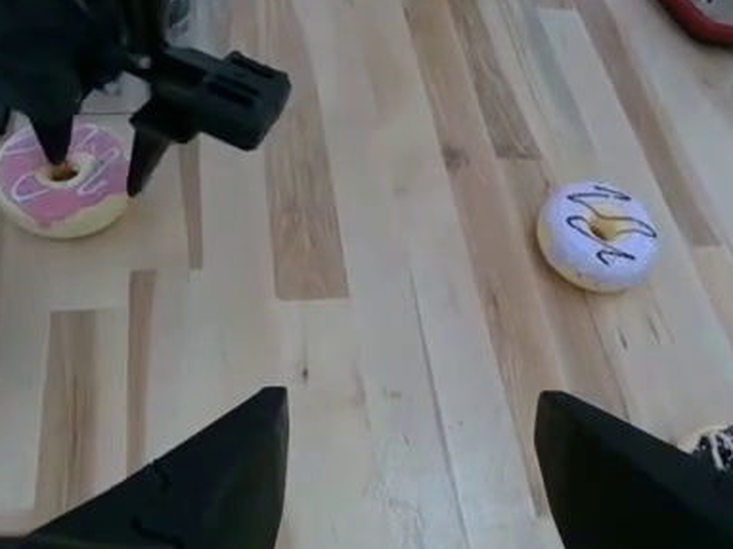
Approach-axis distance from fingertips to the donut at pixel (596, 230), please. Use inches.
about 13.0 in

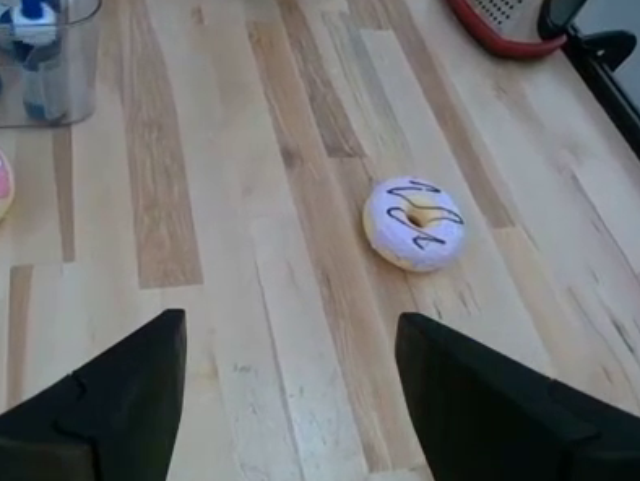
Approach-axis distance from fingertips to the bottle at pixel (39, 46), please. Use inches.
about 11.6 in

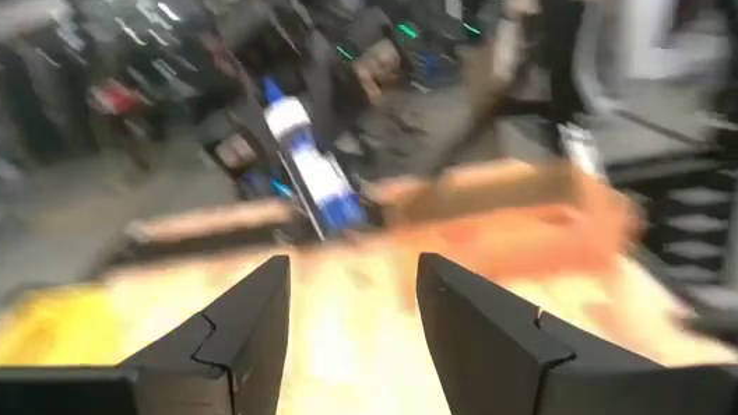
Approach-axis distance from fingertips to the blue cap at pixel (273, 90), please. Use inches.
about 10.5 in

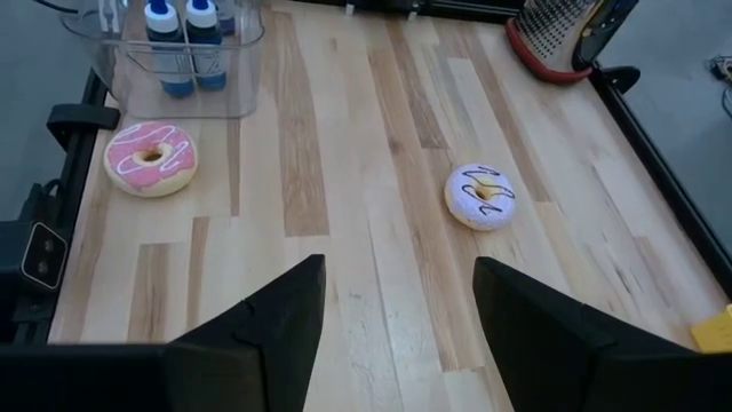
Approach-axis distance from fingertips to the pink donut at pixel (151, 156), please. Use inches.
about 10.6 in

